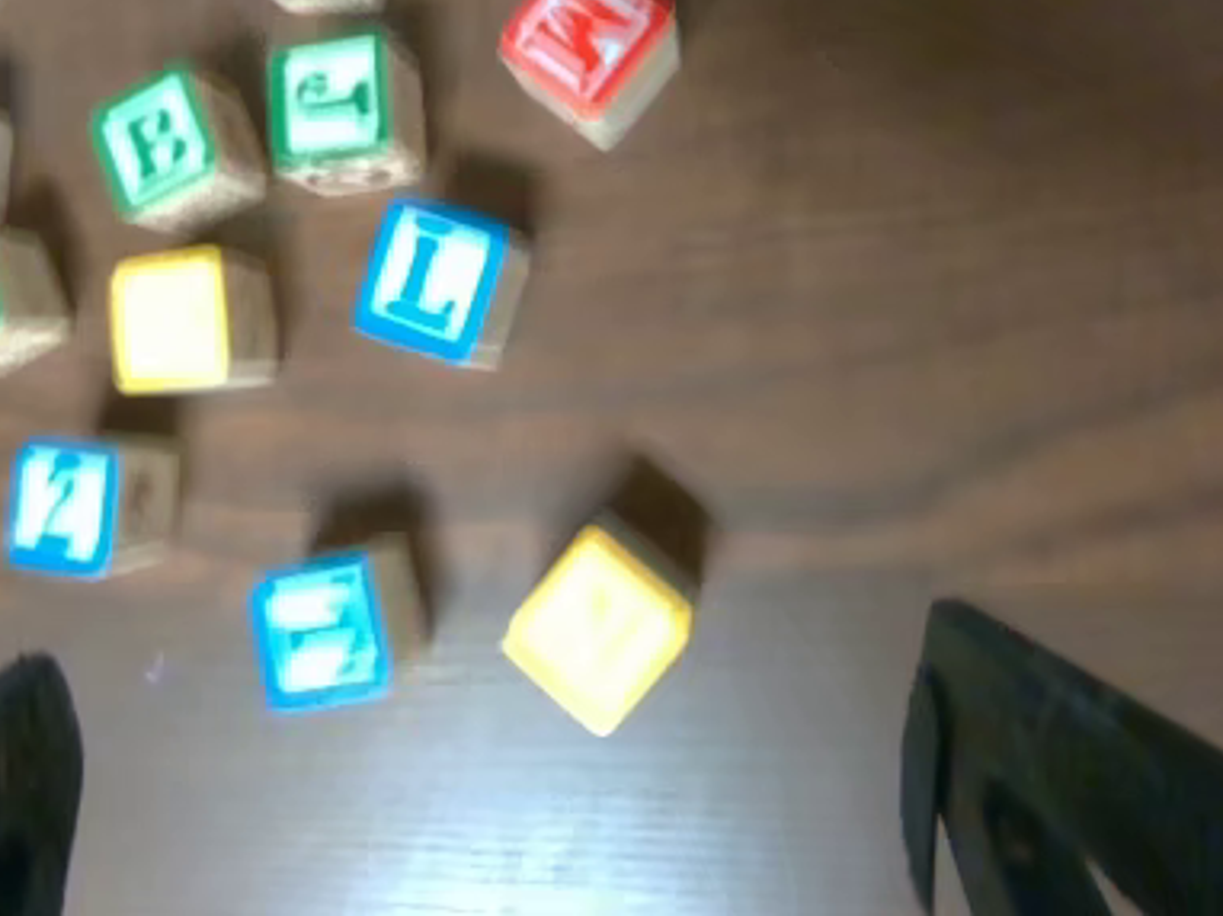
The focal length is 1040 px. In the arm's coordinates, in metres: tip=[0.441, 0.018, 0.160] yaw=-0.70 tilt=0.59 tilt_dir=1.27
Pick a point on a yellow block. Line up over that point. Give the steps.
Yellow block: at (603, 622)
Where the gripper would land: (620, 564)
Gap right in the image ≈ -0.004 m
Gap up in the image ≈ -0.012 m
Image right, in the arm's axes = (cos(yaw), sin(yaw)) = (cos(-0.70), sin(-0.70)) = (0.765, -0.644)
Image up, in the arm's axes = (-sin(yaw), cos(yaw)) = (0.644, 0.765)
Move = gap right × image right + gap up × image up = -0.004 × (0.765, -0.644) + (-0.012) × (0.644, 0.765) = (-0.011, -0.007) m
New position = tip + move = (0.441, 0.018) + (-0.011, -0.007) = (0.430, 0.011) m
Length of the move = √((-0.011)² + (-0.007)²) = 0.013 m
Lined up before moving (within 0.02 m)? 0.013 < 0.02, so yes
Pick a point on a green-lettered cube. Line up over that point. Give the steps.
Green-lettered cube: at (347, 81)
Where the gripper would land: (620, 564)
Gap right in the image ≈ -0.064 m
Gap up in the image ≈ 0.111 m
Image right, in the arm's axes = (cos(yaw), sin(yaw)) = (cos(-0.70), sin(-0.70)) = (0.765, -0.644)
Image up, in the arm's axes = (-sin(yaw), cos(yaw)) = (0.644, 0.765)
Move = gap right × image right + gap up × image up = -0.064 × (0.765, -0.644) + 0.111 × (0.644, 0.765) = (0.023, 0.126) m
New position = tip + move = (0.441, 0.018) + (0.023, 0.126) = (0.464, 0.144) m
Length of the move = √(0.023² + 0.126²) = 0.128 m
Lined up before moving (within 0.02 m)? 0.128 ≥ 0.02, so no
